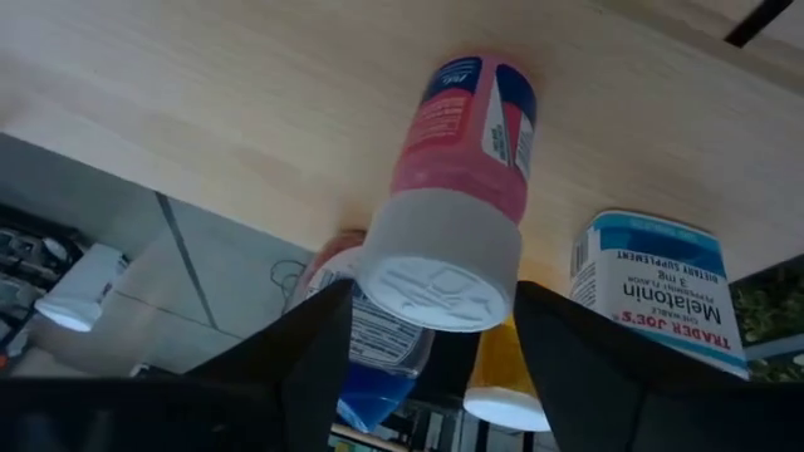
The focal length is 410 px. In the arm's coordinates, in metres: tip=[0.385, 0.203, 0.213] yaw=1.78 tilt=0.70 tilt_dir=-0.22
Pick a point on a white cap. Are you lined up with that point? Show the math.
White cap: at (441, 271)
Spot straight below the gripper: (442, 300)
Offset right in the picture ≈ 0.000 m
Offset up in the picture ≈ 0.027 m
Picture right, in the arm's axes = (cos(yaw), sin(yaw)) = (cos(1.78), sin(1.78)) = (-0.208, 0.978)
Picture up, in the arm's axes = (-sin(yaw), cos(yaw)) = (-0.978, -0.208)
Move = offset right * picture right + offset up * picture up = 0.000 * (-0.208, 0.978) + 0.027 * (-0.978, -0.208) = (-0.026, -0.006) m
Target = tip + move = (0.385, 0.203) + (-0.026, -0.006) = (0.359, 0.197) m
Length of the move = sqrt((-0.026)^2 + (-0.006)^2) = 0.027 m
Lined up (within 0.02 m)? 0.027 >= 0.02, so no
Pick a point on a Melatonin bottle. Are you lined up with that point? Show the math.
Melatonin bottle: at (652, 289)
Spot straight below the gripper: (442, 300)
Offset right in the picture ≈ 0.065 m
Offset up in the picture ≈ -0.023 m, ignoring height (the point only appears above the landing spot because of the viewpoint)
Picture right, in the arm's axes = (cos(yaw), sin(yaw)) = (cos(1.78), sin(1.78)) = (-0.208, 0.978)
Picture up, in the arm's axes = (-sin(yaw), cos(yaw)) = (-0.978, -0.208)
Move = offset right * picture right + offset up * picture up = 0.065 * (-0.208, 0.978) + (-0.023) * (-0.978, -0.208) = (0.009, 0.068) m
Target = tip + move = (0.385, 0.203) + (0.009, 0.068) = (0.394, 0.271) m
Length of the move = sqrt(0.009^2 + 0.068^2) = 0.069 m
Lined up (within 0.02 m)? 0.069 >= 0.02, so no
